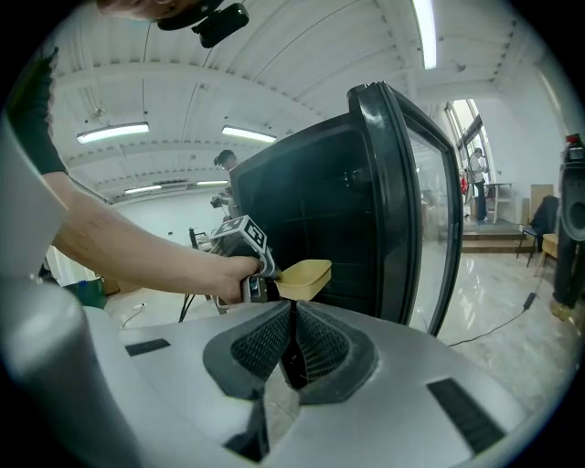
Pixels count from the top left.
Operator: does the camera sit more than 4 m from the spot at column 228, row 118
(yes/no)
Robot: no
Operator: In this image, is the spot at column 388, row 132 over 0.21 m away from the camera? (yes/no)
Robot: no
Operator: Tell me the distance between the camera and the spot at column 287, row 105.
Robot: around 2.01 m
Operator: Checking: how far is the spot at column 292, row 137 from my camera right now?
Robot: around 0.24 m
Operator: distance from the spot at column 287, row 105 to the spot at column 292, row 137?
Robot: around 2.80 m
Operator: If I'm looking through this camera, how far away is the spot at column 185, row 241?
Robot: around 4.42 m
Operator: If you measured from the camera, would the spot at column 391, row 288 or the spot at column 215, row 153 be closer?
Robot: the spot at column 391, row 288
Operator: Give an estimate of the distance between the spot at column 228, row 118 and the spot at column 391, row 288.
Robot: around 3.22 m
